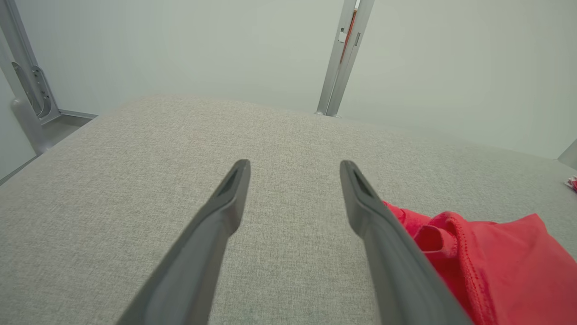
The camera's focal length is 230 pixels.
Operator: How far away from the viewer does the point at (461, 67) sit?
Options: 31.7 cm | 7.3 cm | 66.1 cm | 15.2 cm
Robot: 66.1 cm
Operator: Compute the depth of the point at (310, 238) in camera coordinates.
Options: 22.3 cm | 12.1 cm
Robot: 22.3 cm
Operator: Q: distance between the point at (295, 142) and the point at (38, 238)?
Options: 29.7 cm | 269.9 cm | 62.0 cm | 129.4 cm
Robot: 29.7 cm
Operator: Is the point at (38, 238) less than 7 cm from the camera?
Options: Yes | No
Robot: No
